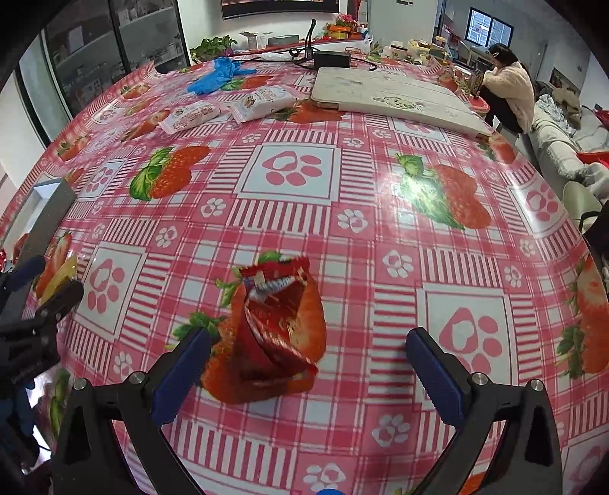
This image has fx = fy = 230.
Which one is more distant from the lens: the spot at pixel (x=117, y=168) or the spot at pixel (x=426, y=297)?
the spot at pixel (x=117, y=168)
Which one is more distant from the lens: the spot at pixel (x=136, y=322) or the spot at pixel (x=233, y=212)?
the spot at pixel (x=233, y=212)
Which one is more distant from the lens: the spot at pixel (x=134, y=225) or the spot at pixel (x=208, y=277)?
the spot at pixel (x=134, y=225)
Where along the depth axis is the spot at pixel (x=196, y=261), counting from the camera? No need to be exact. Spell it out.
five inches
